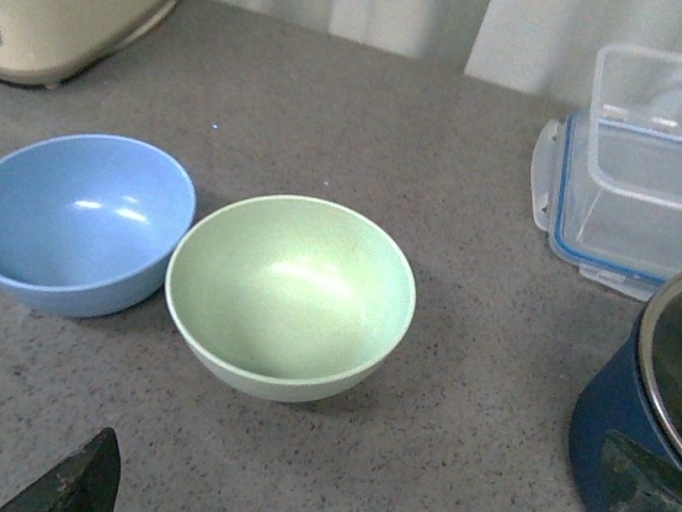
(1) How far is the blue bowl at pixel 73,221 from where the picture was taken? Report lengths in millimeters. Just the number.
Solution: 386
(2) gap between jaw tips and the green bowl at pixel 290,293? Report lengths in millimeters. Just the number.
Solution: 277
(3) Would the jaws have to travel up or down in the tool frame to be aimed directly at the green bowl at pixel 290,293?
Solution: down
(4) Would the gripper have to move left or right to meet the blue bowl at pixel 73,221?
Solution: left
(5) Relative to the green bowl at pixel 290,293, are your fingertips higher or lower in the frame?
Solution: lower
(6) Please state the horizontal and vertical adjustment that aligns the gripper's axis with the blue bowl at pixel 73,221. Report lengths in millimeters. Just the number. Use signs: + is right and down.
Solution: [-160, 70]
